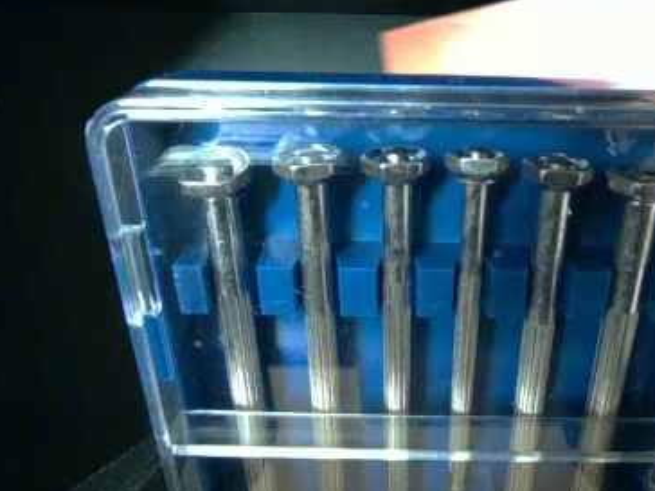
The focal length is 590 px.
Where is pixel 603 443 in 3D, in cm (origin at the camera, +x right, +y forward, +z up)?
(3.3, 6.5, -2.4)

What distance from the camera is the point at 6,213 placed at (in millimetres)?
137

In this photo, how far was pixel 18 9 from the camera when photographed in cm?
13.6

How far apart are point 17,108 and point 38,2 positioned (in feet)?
0.076

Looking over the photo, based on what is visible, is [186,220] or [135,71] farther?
[135,71]

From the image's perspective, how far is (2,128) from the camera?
0.447 feet

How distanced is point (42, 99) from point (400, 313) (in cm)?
10.7

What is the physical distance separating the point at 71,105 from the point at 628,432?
127 millimetres

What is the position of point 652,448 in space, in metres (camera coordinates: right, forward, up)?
(0.038, 0.064, -0.024)

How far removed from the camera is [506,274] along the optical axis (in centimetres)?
5.9

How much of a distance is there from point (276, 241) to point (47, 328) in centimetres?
9.3

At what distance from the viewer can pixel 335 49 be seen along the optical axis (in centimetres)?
13.6

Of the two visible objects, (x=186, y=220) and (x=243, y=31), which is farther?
(x=243, y=31)

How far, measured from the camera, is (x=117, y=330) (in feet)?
0.456

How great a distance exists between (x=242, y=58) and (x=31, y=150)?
0.049 metres

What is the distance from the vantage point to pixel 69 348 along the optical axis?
0.138 meters

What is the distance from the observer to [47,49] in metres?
0.136

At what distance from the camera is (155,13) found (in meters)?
0.137

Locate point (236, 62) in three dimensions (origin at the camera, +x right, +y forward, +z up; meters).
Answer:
(-0.020, 0.137, 0.042)

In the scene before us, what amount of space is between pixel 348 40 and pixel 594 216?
9.3cm
